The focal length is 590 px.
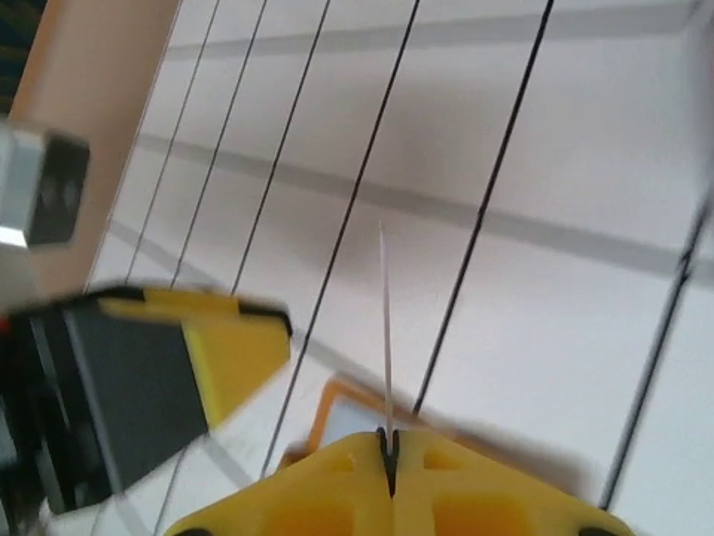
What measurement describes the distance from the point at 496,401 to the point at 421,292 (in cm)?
7.0

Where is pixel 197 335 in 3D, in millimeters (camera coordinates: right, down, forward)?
(-49, 21, 184)

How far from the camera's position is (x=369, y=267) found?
13.33 inches

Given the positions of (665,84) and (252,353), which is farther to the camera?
(665,84)

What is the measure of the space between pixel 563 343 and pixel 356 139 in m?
0.192

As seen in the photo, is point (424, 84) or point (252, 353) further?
point (424, 84)

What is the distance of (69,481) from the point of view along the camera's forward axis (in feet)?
0.619

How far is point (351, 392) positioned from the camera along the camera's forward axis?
12.92 inches

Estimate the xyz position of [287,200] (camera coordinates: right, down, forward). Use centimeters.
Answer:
(-4.8, -4.8, 41.4)

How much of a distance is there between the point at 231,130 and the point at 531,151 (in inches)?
11.88

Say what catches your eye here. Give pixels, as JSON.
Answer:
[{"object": "thin strip", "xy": [386, 319]}]

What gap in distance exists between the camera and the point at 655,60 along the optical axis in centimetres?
23.5

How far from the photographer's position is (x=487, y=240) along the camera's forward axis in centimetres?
28.0

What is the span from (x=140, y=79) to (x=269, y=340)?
62.4cm

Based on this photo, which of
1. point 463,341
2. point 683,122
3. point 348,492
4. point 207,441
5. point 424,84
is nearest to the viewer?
point 348,492

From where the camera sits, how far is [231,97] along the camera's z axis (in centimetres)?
51.2

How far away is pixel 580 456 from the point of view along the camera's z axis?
0.744 feet

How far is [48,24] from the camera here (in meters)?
0.657
